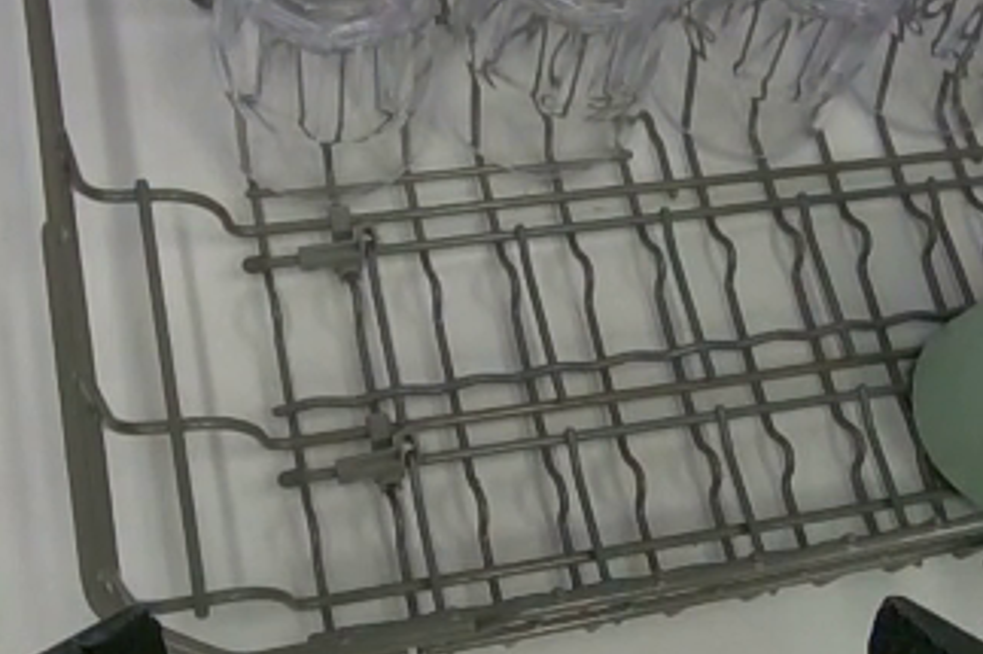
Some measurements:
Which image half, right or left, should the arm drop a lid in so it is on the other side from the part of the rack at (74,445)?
right

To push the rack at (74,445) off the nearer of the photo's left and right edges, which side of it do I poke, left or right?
right

